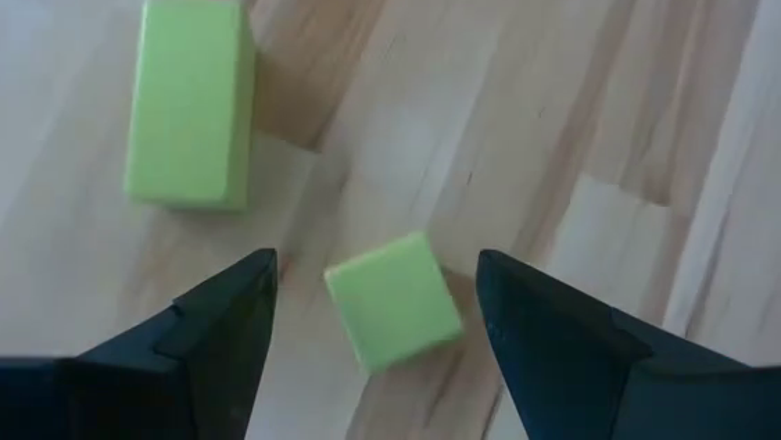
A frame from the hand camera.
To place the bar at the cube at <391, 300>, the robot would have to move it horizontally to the right in the image.
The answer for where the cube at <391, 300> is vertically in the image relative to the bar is down.
